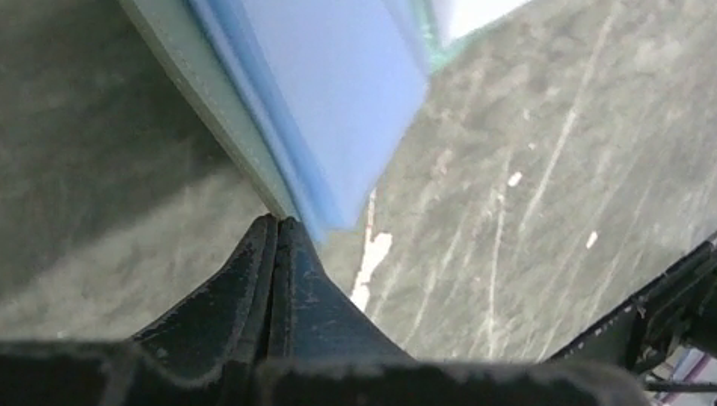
1. dist pixel 284,165 to pixel 209,203? Use centimeters.
The 3D distance between pixel 284,165 and pixel 209,203 comes to 3.2 cm.
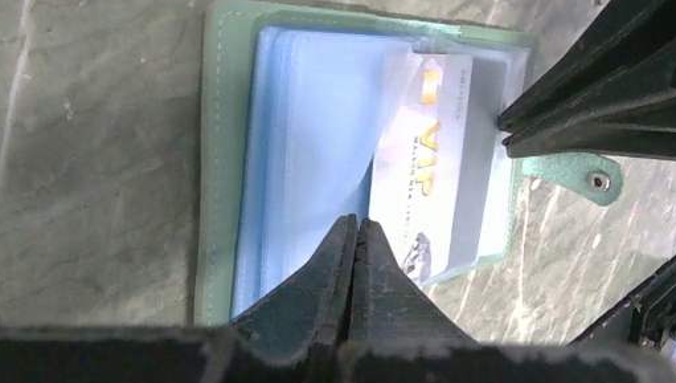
2. dist pixel 390,157 to pixel 400,232? Use centimeters.
The 3D distance between pixel 390,157 and pixel 400,232 comes to 3.0 cm.
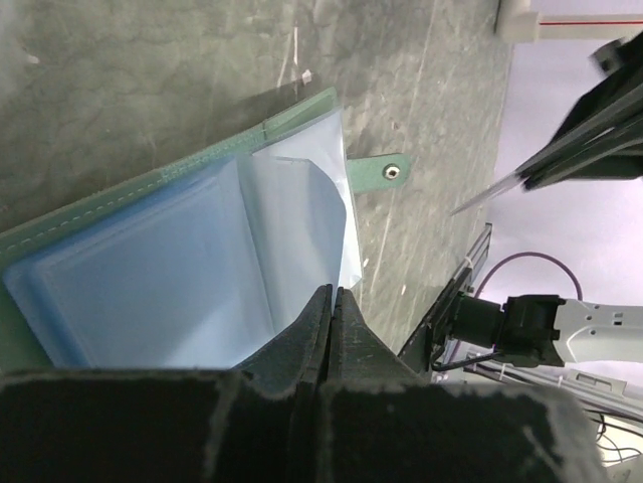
3. dist pixel 309,182 to pixel 82,129? Use centimeters.
The 3D distance between pixel 309,182 and pixel 82,129 comes to 8.6 cm.
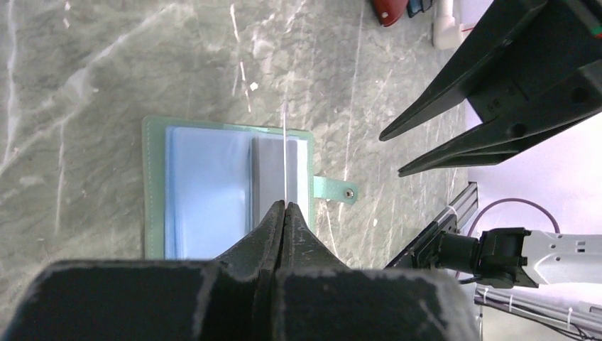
4. dist pixel 113,206 to pixel 274,21? Use centimeters.
The 3D distance between pixel 113,206 and pixel 274,21 comes to 19.4 cm.
